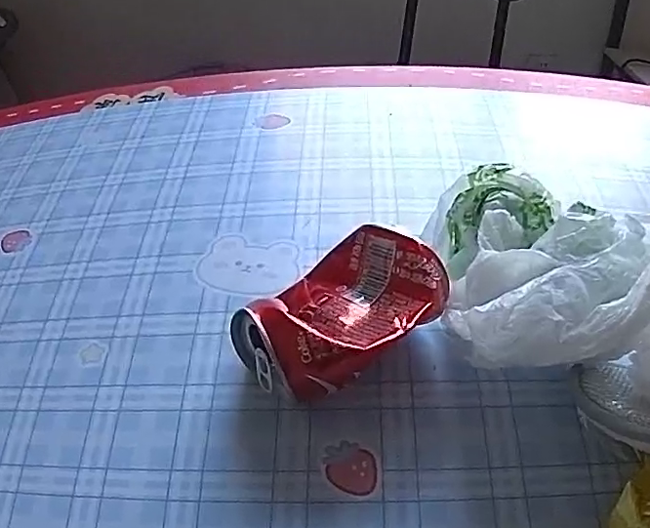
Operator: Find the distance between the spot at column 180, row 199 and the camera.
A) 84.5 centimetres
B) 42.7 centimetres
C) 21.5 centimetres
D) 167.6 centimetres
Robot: B
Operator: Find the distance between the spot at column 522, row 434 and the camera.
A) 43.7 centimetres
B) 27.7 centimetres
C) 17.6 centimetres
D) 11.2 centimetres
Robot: B
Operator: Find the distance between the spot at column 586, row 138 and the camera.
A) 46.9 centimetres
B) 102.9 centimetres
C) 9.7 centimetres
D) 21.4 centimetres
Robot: A
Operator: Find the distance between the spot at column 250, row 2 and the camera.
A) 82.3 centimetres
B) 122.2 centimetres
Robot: B
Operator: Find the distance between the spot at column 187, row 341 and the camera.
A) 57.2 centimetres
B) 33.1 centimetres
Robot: B
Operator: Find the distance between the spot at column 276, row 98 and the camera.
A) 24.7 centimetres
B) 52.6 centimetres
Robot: B
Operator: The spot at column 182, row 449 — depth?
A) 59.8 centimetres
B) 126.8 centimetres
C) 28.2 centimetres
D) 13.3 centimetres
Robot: C
